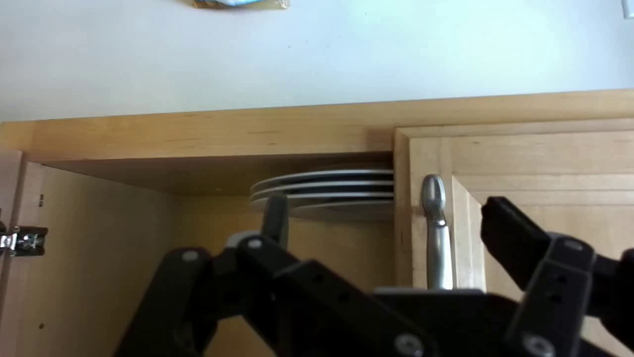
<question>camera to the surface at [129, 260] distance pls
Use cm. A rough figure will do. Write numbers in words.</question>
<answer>Fifty-two centimetres</answer>
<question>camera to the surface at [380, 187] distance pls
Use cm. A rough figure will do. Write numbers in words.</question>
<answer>Twenty-nine centimetres</answer>
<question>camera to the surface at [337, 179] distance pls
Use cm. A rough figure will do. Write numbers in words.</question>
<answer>Twenty-nine centimetres</answer>
